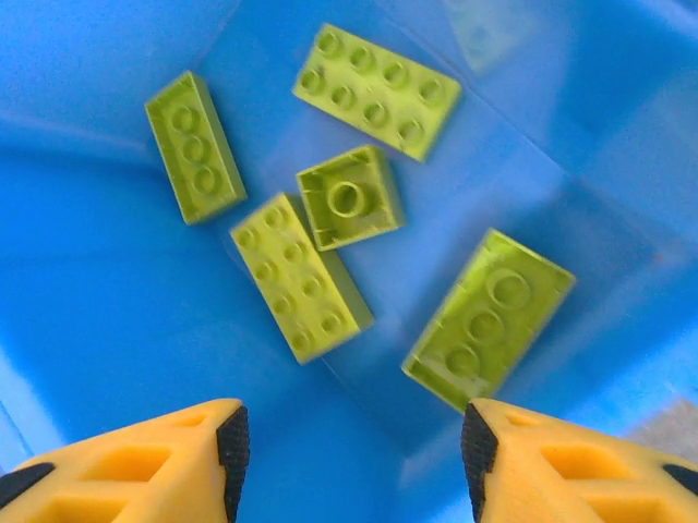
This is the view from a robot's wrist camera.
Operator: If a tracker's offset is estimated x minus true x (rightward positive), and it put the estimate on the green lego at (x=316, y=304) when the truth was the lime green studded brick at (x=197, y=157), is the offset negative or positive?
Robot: positive
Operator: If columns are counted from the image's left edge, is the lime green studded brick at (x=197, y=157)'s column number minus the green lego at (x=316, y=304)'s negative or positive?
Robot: negative
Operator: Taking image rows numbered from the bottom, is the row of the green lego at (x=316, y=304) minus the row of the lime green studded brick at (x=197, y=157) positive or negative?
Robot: negative
